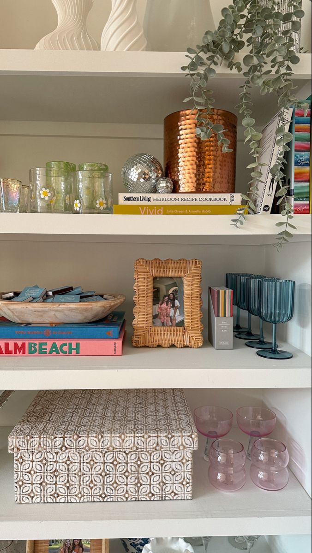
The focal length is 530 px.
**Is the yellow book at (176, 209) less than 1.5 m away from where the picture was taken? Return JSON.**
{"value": true}

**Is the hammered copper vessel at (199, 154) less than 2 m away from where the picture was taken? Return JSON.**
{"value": true}

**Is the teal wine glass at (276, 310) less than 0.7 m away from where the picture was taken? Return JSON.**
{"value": false}

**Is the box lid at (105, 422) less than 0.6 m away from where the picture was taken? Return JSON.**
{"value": false}

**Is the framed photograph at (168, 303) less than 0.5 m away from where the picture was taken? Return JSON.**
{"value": false}

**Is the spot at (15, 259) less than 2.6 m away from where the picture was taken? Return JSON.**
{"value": true}

